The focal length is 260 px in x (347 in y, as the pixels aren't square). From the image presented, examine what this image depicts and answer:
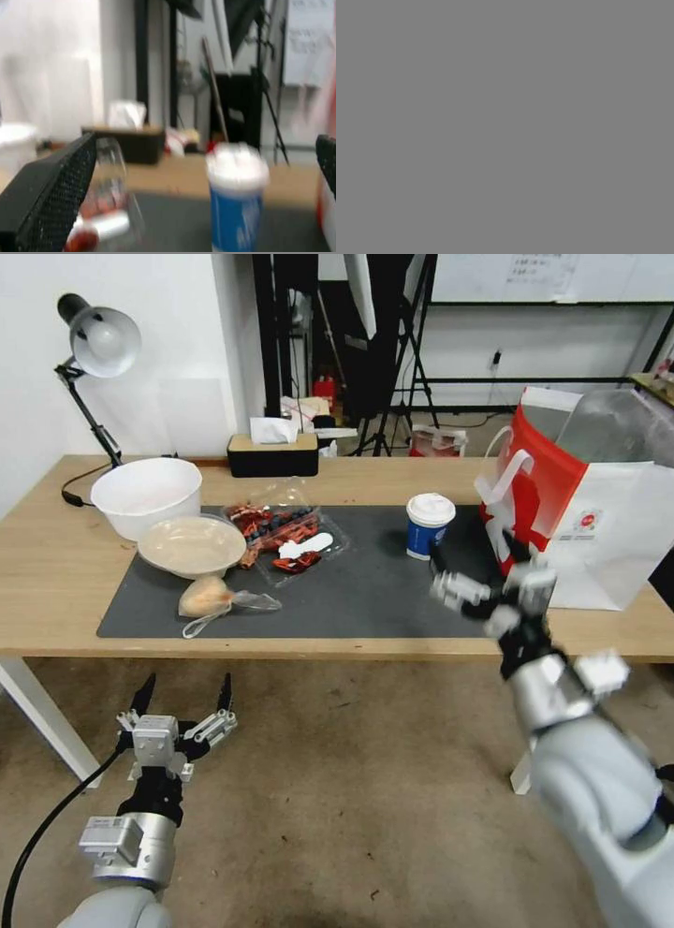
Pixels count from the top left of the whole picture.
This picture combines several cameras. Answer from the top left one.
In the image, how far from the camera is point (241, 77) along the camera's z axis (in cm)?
273.6

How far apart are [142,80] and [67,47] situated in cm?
26.5

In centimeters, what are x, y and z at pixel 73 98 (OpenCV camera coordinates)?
(-30.3, -6.6, 87.1)

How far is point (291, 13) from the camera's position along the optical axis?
2.27 metres

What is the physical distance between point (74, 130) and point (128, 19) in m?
0.37

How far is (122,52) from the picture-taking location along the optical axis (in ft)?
3.25

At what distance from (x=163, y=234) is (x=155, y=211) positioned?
0.08 m

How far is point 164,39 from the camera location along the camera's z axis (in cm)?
133.4

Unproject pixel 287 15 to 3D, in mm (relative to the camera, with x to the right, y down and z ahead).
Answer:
(1059, -737, 2287)

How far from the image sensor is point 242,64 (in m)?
2.74

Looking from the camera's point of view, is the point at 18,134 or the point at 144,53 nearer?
the point at 18,134

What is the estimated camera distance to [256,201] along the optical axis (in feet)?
1.17

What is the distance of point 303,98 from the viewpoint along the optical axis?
2501mm

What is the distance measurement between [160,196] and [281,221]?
262mm

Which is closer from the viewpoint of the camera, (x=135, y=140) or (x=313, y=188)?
(x=313, y=188)

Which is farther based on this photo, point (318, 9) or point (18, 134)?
point (318, 9)

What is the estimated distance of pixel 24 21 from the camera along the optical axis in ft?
3.02
